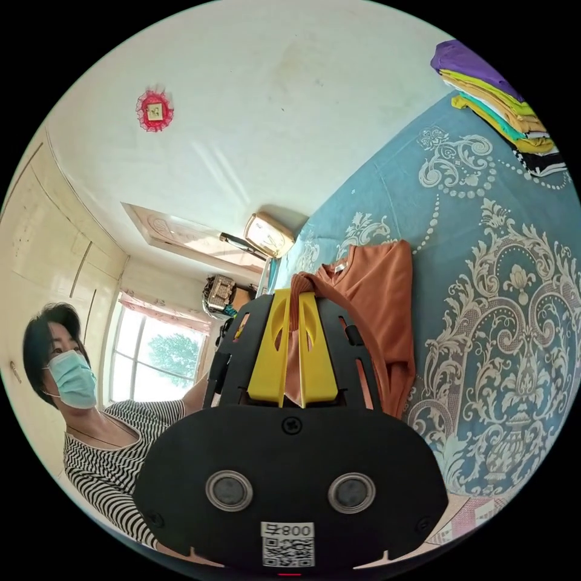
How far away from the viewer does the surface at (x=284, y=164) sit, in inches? roughly 31.7 inches
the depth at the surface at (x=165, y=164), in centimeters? roughly 80.5 centimeters
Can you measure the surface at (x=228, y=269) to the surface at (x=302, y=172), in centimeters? roughly 226.2 centimeters
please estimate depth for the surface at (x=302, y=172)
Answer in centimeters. roughly 84.4 centimeters
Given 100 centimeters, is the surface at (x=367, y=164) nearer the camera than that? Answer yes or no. yes
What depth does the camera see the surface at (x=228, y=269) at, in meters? roughly 2.767 meters
